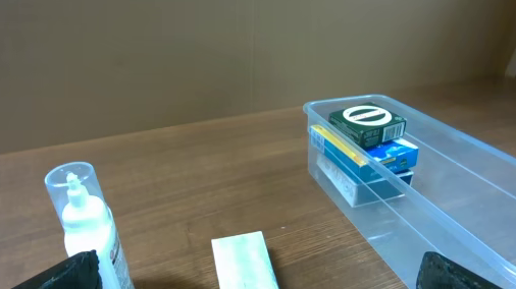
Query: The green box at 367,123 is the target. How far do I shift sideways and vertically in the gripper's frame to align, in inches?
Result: right 4.7 inches / down 2.5 inches
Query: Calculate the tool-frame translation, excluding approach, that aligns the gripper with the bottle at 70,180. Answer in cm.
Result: left 12.0 centimetres / down 3.6 centimetres
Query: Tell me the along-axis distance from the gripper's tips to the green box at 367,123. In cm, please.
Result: about 27.9 centimetres
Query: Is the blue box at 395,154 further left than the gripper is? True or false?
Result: false
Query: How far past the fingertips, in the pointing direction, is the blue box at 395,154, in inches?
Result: about 10.3 inches
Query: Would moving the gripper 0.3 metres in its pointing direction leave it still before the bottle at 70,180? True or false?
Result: false
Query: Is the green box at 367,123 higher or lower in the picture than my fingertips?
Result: higher
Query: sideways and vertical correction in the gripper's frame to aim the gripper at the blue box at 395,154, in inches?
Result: right 5.9 inches / down 3.7 inches
